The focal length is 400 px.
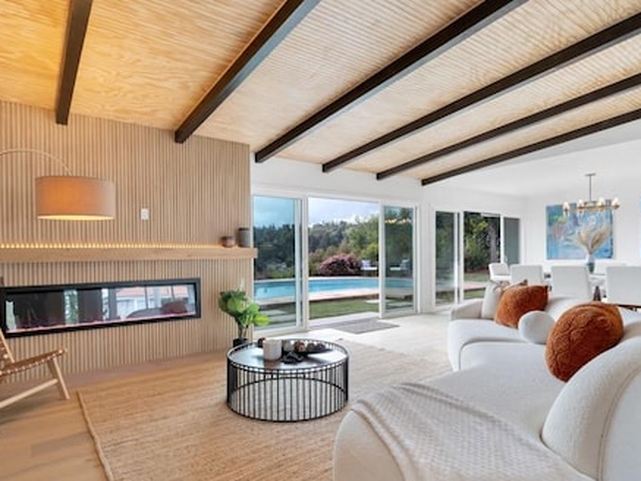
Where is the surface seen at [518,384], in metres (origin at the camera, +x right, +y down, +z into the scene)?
(0.99, 0.73, 2.06)

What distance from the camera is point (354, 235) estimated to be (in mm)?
6930

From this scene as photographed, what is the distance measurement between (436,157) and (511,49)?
103 inches

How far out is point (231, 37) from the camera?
120 inches

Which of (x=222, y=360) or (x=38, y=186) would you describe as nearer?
(x=38, y=186)

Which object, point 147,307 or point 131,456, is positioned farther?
point 147,307

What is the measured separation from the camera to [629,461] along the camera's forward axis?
1.32 metres

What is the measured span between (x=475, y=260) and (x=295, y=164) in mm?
4766

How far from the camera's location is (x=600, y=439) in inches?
50.3

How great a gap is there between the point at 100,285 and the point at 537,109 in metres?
5.18

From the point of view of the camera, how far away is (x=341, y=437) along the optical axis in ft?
4.89

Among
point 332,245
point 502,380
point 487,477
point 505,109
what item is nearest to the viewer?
point 487,477

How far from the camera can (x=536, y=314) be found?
9.74ft

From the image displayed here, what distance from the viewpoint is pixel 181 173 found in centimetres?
462

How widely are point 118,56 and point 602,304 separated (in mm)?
3661

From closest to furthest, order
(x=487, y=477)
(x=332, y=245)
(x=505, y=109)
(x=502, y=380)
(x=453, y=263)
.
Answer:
(x=487, y=477)
(x=502, y=380)
(x=505, y=109)
(x=332, y=245)
(x=453, y=263)

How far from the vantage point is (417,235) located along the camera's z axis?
7610 millimetres

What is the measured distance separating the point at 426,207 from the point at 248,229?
3956 mm

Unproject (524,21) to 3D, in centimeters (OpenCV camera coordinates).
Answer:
(150, -162, 316)

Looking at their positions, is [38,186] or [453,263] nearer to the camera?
[38,186]

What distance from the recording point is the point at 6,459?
2159 millimetres

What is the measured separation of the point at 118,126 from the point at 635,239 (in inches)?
366

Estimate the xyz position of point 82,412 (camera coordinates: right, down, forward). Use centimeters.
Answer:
(-174, 126, 280)
